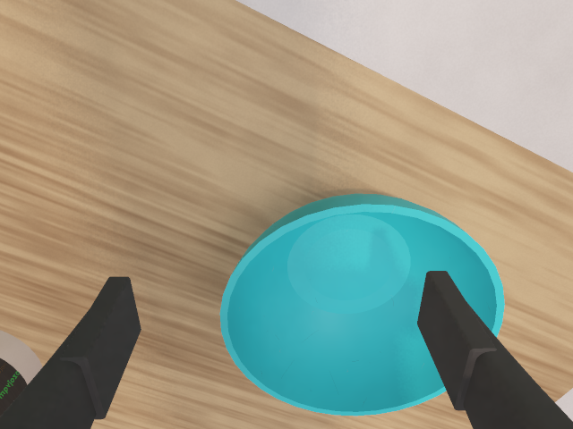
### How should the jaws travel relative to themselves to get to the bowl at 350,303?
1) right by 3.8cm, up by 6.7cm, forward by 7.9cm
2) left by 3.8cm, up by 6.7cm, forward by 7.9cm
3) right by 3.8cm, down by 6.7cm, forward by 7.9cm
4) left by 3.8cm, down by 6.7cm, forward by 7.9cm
3

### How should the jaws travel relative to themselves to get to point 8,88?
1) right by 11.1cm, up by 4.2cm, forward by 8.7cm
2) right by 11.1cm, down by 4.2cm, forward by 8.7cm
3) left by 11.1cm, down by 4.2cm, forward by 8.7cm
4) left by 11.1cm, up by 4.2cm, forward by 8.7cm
4

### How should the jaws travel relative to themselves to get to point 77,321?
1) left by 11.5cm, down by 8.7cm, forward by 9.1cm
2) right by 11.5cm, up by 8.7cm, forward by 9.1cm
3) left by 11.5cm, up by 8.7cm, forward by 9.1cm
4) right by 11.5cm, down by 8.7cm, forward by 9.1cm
1

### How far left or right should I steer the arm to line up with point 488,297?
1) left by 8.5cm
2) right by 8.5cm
2

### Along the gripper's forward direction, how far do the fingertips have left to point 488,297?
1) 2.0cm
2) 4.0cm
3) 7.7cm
2

